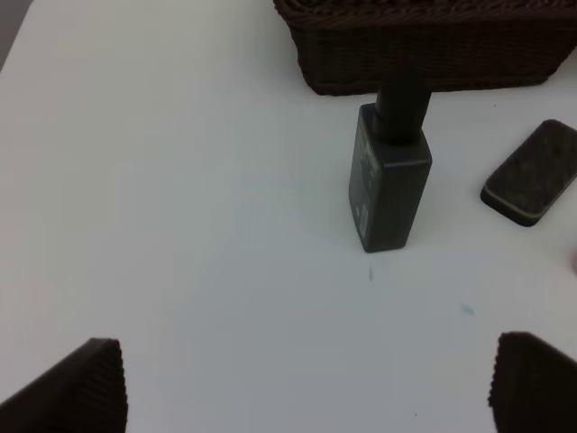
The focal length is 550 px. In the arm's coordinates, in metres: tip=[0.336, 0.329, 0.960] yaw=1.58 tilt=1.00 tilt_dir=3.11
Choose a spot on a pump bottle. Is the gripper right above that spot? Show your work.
Pump bottle: pixel (389, 180)
Spot straight below the gripper: below the picture
Gap right in the picture ≈ 0.069 m
Gap up in the picture ≈ 0.168 m
Picture right, in the arm's axes = (cos(yaw), sin(yaw)) = (cos(1.58), sin(1.58)) = (-0.009, 1.000)
Picture up, in the arm's axes = (-sin(yaw), cos(yaw)) = (-1.000, -0.009)
Move = gap right × picture right + gap up × picture up = 0.069 × (-0.009, 1.000) + 0.168 × (-1.000, -0.009) = (-0.169, 0.067) m
New position = tip + move = (0.336, 0.329) + (-0.169, 0.067) = (0.167, 0.396) m
Distance to move = √((-0.169)² + 0.067²) = 0.182 m
Lined up (within 0.02 m)? 0.182 ≥ 0.02, so no
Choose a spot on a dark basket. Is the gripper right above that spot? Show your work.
Dark basket: pixel (424, 54)
Spot straight below the gripper: below the picture
Gap right in the picture ≈ 0.123 m
Gap up in the picture ≈ 0.338 m
Picture right, in the arm's axes = (cos(yaw), sin(yaw)) = (cos(1.58), sin(1.58)) = (-0.009, 1.000)
Picture up, in the arm's axes = (-sin(yaw), cos(yaw)) = (-1.000, -0.009)
Move = gap right × picture right + gap up × picture up = 0.123 × (-0.009, 1.000) + 0.338 × (-1.000, -0.009) = (-0.339, 0.120) m
New position = tip + move = (0.336, 0.329) + (-0.339, 0.120) = (-0.003, 0.449) m
Distance to move = √((-0.339)² + 0.120²) = 0.360 m
Lined up (within 0.02 m)? 0.360 ≥ 0.02, so no
